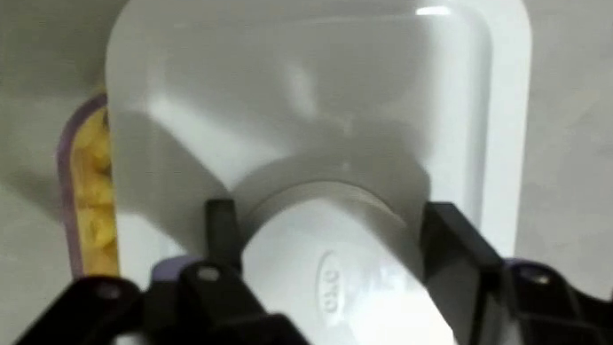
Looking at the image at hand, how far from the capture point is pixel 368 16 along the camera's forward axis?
0.533ft

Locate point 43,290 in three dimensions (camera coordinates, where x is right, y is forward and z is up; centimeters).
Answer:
(-15.1, 36.1, -6.9)

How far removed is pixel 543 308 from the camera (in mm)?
121

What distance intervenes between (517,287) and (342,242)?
0.154 feet

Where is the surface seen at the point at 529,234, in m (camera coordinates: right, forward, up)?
(0.132, 0.415, -0.037)

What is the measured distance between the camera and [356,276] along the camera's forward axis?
16.6 cm

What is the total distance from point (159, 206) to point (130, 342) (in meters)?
0.058

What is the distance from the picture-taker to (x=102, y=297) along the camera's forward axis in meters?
0.110

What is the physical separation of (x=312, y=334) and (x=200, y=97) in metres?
0.066

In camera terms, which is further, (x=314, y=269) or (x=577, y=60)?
(x=577, y=60)

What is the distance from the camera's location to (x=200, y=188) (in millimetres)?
165

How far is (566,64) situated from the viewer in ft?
1.253

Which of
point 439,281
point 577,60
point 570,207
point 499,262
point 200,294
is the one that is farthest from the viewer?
point 570,207

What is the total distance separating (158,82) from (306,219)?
4.9 cm

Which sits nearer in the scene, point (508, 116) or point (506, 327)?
point (506, 327)

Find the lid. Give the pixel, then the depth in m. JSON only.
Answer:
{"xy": [304, 57], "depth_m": 0.162}

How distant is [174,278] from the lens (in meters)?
0.135

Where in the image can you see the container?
(68, 182)

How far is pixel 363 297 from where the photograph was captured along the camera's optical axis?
16.8 cm
